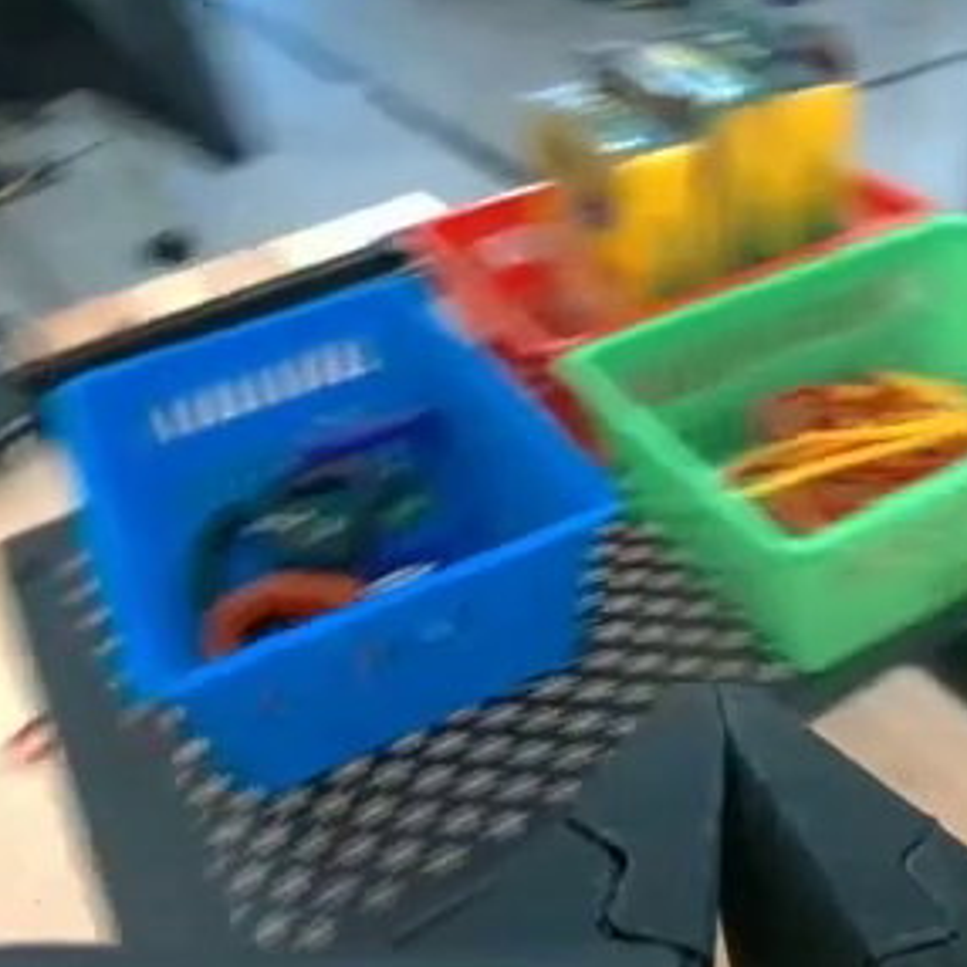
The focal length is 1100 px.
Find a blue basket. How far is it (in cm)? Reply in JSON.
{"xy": [187, 420], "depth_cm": 34.5}
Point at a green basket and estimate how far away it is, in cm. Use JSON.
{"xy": [948, 299], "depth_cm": 36.8}
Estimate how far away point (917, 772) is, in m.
0.428
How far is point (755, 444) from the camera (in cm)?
35.5
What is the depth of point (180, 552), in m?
0.338
